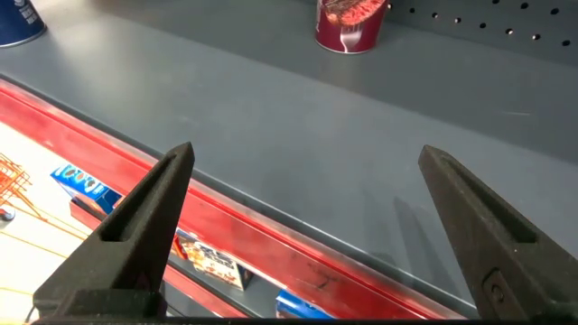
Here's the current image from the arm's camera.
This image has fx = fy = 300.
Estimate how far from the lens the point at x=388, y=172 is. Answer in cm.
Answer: 21.2 centimetres
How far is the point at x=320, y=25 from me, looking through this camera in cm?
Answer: 33.3 centimetres
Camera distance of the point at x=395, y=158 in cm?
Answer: 22.2 centimetres
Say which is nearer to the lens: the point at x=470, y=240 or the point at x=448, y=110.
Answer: the point at x=470, y=240
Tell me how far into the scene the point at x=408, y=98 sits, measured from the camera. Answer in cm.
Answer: 27.5 centimetres
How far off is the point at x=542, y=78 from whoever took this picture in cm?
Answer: 30.7 centimetres
